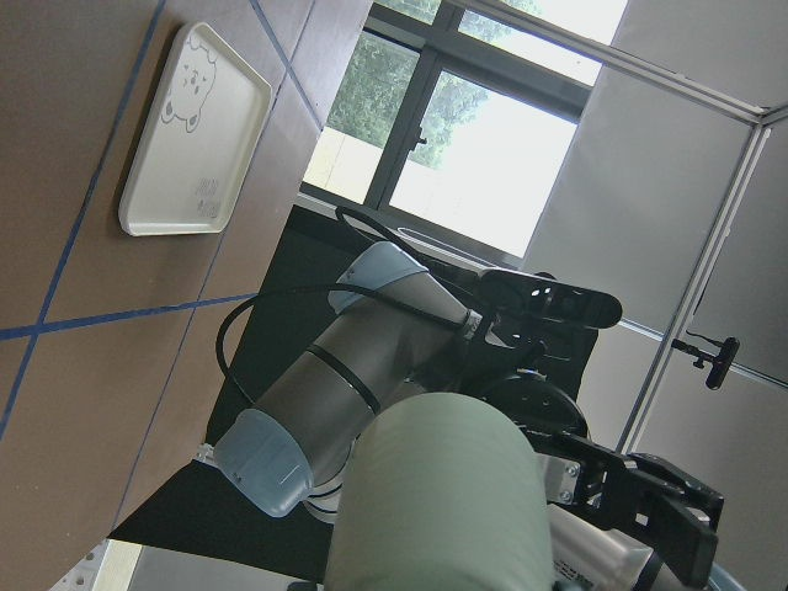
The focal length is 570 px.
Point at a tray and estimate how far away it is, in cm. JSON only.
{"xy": [212, 101], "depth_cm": 66.4}
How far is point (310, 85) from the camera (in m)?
1.051
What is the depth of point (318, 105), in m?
1.157
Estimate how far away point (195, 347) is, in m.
0.985
